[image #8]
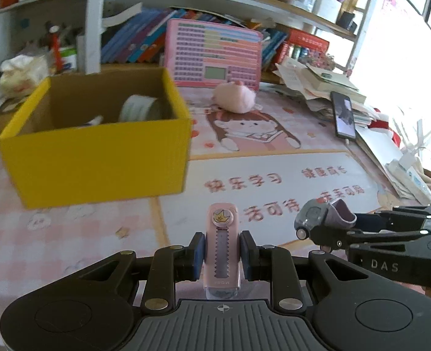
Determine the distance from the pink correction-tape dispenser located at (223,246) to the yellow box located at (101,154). Just about 18.0 cm.
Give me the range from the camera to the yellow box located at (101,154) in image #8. It's about 23.4 cm away.
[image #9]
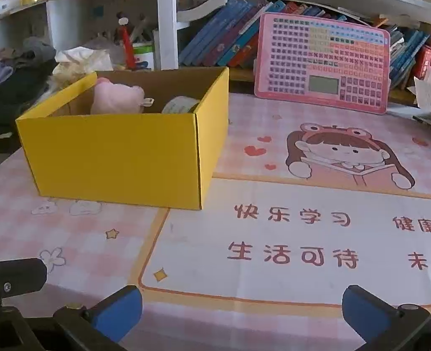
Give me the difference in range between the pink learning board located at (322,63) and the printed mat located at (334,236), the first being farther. by 34.3 cm
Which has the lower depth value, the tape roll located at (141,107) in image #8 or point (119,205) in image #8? That would be point (119,205) in image #8.
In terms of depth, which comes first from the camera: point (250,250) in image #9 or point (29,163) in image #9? Should be point (250,250) in image #9.
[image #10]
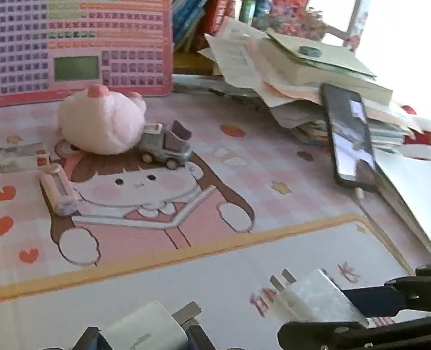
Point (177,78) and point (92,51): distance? They're about 17.5 cm apart.
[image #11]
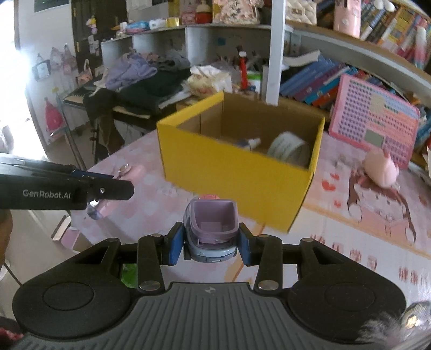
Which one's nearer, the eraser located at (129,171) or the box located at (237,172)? Looks like the eraser.
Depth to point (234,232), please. Point (234,232) sits about 12.1 cm away.
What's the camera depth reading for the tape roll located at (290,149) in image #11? 32.2 cm from the camera.
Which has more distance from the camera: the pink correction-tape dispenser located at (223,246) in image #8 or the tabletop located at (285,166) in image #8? The tabletop, I'd say.
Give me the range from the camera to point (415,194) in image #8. Estimated at 44.7 cm.
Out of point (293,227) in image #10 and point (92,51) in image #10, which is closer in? Closer: point (293,227) in image #10
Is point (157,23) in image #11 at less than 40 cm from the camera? No
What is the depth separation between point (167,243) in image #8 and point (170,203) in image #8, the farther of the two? It's 4.6 cm deeper.
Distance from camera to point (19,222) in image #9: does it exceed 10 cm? Yes
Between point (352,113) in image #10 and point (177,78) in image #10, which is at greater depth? It's point (177,78) in image #10.
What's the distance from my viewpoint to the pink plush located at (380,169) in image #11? Its depth is about 32.3 cm.
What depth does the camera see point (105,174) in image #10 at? Roughly 38.3 cm from the viewpoint.
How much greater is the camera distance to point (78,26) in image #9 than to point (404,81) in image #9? It's 22.8 cm farther away.
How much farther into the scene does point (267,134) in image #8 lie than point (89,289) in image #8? Roughly 44.5 cm.
